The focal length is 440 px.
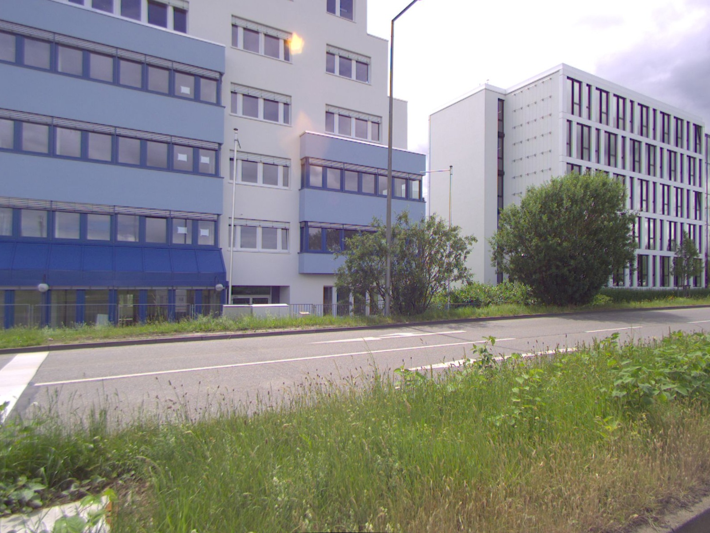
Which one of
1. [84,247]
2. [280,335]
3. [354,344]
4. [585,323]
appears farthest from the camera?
[84,247]

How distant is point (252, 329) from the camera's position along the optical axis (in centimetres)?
1097

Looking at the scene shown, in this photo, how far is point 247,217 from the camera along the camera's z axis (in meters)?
24.9

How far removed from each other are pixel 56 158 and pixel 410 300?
55.4ft

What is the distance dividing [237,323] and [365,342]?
12.3 ft

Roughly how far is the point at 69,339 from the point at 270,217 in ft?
56.1

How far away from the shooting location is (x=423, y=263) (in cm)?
1486

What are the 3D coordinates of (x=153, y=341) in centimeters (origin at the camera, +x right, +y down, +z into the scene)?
(-434, 156, 931)

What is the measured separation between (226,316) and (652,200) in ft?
155

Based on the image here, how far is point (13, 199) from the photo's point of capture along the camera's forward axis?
61.4ft

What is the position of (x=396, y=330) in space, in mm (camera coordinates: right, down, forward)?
(1089, 1634, 11689)

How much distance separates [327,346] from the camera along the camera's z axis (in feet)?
30.5

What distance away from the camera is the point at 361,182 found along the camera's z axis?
110 ft

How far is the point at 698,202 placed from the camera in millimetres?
49439

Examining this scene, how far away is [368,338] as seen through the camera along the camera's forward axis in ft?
33.3

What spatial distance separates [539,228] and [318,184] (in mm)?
13153

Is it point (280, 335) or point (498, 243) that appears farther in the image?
point (498, 243)

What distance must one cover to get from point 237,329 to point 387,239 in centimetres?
723

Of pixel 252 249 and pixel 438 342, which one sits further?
pixel 252 249

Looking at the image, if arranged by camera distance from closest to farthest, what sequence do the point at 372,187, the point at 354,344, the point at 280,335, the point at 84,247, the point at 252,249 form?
the point at 354,344, the point at 280,335, the point at 84,247, the point at 252,249, the point at 372,187

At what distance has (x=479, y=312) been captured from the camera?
613 inches

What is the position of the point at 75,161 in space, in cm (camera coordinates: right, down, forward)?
(-1282, -463, 1980)

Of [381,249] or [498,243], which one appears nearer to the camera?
[381,249]
